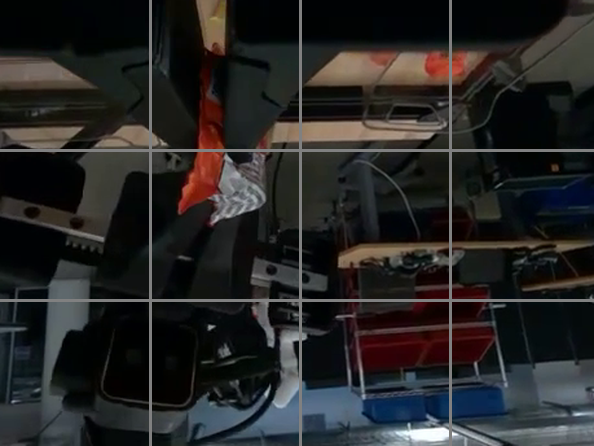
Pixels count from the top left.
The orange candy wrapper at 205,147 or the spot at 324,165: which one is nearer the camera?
The orange candy wrapper at 205,147.
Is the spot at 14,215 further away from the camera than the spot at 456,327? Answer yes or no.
No.
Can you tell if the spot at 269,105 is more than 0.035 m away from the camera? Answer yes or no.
Yes.
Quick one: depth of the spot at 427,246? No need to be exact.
2.5 m.
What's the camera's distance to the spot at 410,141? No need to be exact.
2.8 m.
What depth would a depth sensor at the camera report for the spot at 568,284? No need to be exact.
3.3 m.
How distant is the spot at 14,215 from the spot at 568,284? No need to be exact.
3.8 m.
